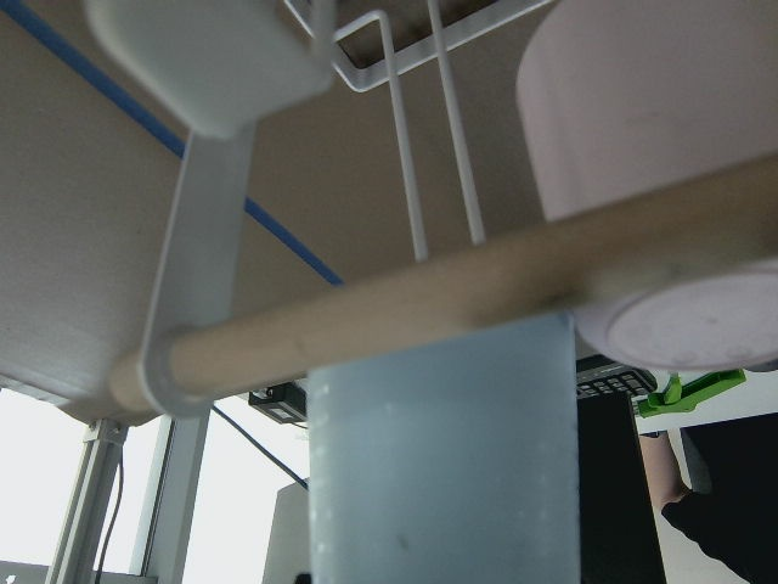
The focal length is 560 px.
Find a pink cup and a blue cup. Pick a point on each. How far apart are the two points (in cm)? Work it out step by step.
Pink cup: at (657, 111), depth: about 12.1 cm
Blue cup: at (437, 449), depth: about 9.9 cm
Offset across the image: about 8.3 cm
Depth offset = 12.1 - 9.9 = 2.2 cm
Straight-line distance = sqrt(offset across the image^2 + depth offset^2) = sqrt(8.3^2 + 2.2^2) = 8.6 cm
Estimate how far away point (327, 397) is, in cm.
11.1
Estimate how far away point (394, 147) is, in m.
0.29
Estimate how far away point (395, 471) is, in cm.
10.1
